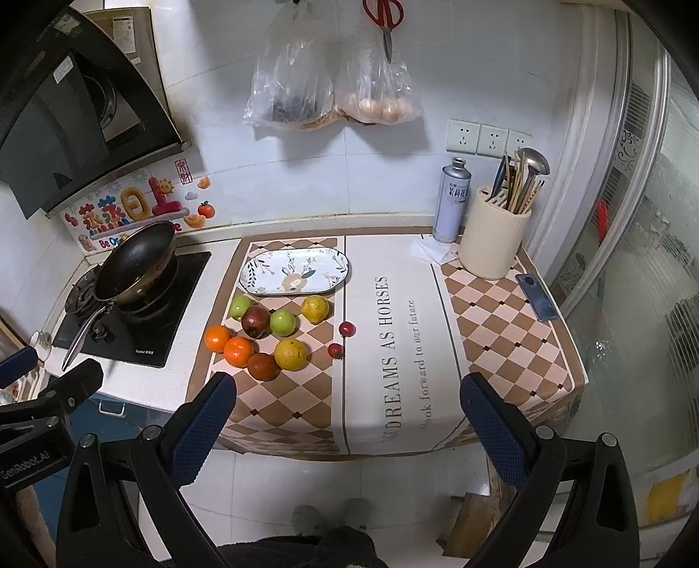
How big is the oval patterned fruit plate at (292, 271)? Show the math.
Actual span ≈ 28.0 cm
Edges: (240, 275), (348, 269)
Apparent span = √((348 − 240)² + (275 − 269)²) = 108 px
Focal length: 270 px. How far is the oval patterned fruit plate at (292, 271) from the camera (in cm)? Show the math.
Distance = focal length × actual span ÷ apparent span = 270 × 28.0 ÷ 108 = 70.0 cm
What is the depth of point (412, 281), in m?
0.65
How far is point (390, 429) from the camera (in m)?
0.44
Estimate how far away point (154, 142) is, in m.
0.46
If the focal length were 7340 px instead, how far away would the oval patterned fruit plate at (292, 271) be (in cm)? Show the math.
Distance = focal length × actual span ÷ apparent span = 7340 × 28.0 ÷ 108 = 1903.0 cm
